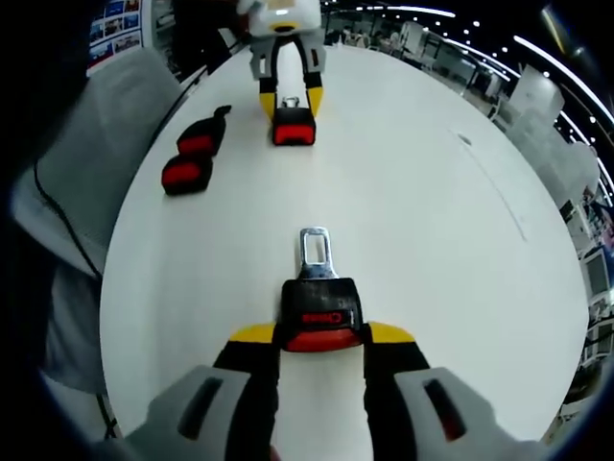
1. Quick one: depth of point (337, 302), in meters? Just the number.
0.114
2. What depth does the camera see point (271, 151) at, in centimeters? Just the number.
21.8
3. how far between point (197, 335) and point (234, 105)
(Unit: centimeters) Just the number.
35.0
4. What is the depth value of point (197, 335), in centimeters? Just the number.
11.7
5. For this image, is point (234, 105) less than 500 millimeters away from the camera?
Yes.
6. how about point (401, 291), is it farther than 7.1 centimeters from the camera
Yes.
